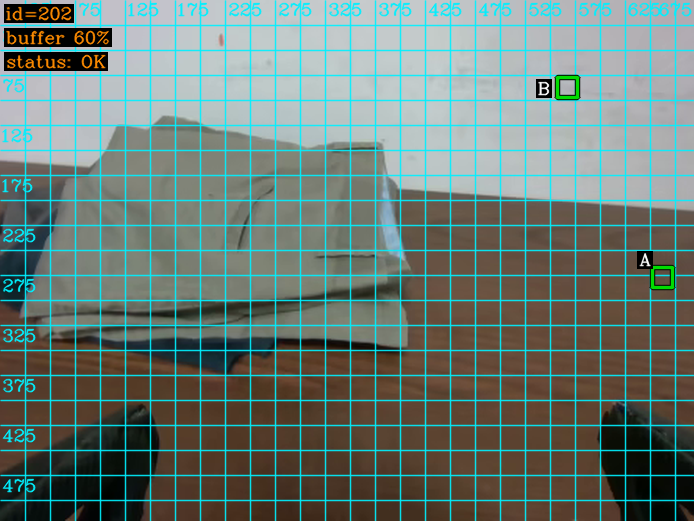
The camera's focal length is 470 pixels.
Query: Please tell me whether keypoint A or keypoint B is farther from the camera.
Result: keypoint B
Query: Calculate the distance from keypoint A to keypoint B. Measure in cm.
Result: 24.0
